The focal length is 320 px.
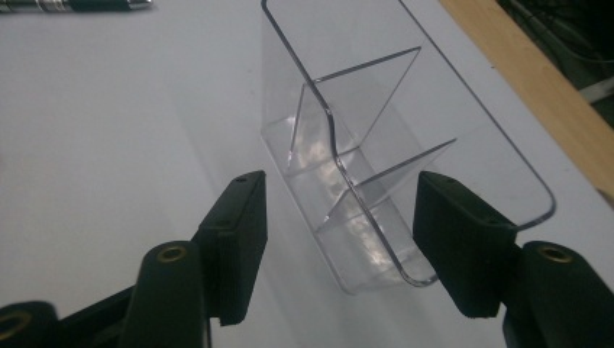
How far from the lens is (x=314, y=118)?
0.12 m

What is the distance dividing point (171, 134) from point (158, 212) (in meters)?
0.05

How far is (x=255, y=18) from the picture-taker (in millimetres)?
260

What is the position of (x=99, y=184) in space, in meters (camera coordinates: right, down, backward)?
(-0.124, 0.006, -0.188)

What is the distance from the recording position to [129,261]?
0.17 m

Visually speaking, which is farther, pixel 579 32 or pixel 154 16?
pixel 579 32

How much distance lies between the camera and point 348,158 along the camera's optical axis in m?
0.22

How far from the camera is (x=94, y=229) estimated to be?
17.8 centimetres

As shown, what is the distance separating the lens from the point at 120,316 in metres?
0.06

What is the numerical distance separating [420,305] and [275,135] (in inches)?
5.68

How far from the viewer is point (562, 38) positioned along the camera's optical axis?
1.51 m

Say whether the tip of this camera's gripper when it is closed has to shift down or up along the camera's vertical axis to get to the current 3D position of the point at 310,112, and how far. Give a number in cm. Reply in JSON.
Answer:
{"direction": "up", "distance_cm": 3.3}

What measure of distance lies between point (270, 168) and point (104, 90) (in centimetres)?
12.4

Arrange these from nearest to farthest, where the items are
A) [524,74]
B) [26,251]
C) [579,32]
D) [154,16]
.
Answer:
1. [26,251]
2. [154,16]
3. [524,74]
4. [579,32]

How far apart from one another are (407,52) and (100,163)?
18.7 centimetres

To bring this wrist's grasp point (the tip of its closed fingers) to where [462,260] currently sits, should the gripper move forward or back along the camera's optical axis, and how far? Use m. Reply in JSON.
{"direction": "back", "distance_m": 0.036}

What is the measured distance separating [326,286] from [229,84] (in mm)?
156

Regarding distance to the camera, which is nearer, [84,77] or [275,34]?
[275,34]

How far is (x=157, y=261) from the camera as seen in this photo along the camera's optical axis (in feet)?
0.21

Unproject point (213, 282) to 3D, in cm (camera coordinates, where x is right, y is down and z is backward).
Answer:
(-2.0, 2.4, -6.9)

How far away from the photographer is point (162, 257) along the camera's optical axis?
66 millimetres

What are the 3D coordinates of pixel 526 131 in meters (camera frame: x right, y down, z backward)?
(0.186, -0.037, -0.263)

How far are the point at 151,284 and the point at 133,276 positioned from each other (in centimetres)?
13.7

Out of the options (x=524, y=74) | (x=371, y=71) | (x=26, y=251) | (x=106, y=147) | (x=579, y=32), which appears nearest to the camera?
(x=371, y=71)

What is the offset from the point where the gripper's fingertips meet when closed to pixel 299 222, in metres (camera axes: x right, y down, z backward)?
(-0.013, 0.022, -0.089)

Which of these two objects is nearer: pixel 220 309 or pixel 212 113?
pixel 220 309

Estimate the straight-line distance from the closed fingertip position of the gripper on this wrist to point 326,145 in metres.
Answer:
0.03
